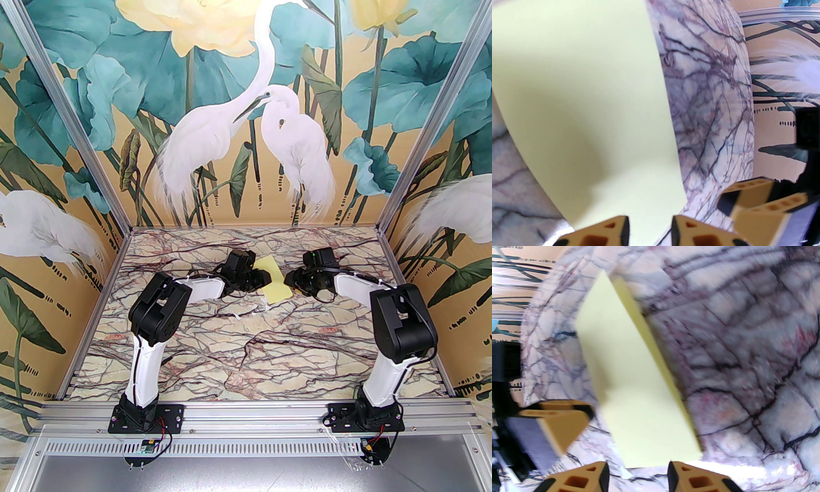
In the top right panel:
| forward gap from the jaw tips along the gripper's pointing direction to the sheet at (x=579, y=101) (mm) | 37 |
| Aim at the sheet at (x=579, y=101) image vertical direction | up |
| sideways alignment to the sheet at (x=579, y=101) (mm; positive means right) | -33 |
